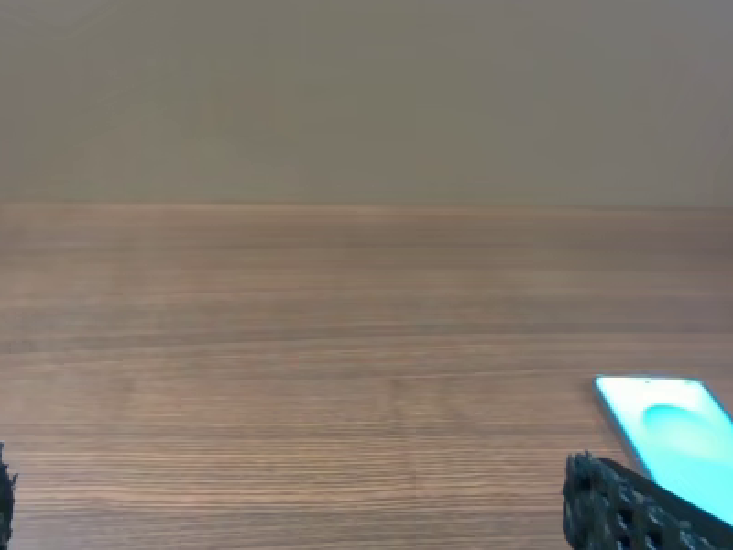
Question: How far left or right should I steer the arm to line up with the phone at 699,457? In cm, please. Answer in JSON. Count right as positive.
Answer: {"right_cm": 22.0}

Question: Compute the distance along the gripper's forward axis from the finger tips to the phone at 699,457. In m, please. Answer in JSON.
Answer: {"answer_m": 0.176}

